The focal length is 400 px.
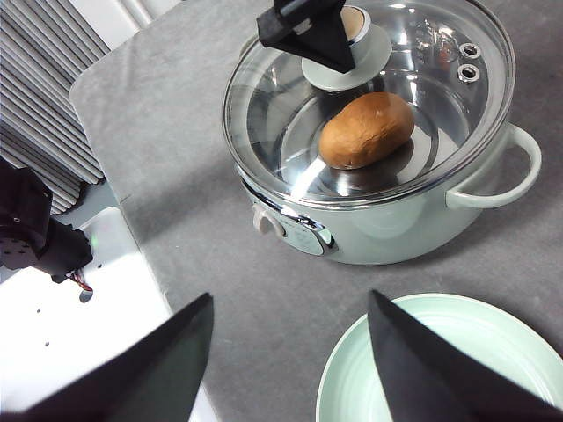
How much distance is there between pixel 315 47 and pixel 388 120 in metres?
0.107

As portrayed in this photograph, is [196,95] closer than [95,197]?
Yes

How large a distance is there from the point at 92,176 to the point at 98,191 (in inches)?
2.59

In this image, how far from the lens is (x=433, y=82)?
38.8 centimetres

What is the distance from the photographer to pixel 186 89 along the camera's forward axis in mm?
616

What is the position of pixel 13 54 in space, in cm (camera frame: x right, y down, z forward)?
(-85.4, -48.4, 123.2)

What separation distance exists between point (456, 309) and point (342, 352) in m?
0.104

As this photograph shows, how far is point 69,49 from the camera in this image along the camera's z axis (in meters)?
1.342

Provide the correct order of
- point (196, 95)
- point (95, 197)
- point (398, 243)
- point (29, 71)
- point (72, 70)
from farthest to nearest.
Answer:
point (95, 197) → point (72, 70) → point (29, 71) → point (196, 95) → point (398, 243)

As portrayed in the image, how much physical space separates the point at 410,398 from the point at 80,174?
5.790ft

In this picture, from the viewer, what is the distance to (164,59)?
2.194 ft

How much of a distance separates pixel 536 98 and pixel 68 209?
1710mm

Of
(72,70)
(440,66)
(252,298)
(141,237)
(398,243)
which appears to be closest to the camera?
(398,243)

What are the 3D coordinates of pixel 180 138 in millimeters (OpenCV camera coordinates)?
(-155, -102, 570)

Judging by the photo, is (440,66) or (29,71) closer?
(440,66)

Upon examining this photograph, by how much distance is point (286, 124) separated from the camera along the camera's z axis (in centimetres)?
44.8

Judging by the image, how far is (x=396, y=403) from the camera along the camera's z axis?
0.328ft

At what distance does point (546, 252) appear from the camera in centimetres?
35.9

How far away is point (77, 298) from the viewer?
49.2 cm

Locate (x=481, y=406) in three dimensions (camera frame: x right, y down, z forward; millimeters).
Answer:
(33, 34, 68)

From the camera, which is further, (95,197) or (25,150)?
(95,197)

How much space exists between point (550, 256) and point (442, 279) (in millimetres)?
94

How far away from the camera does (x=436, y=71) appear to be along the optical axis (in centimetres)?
37.7
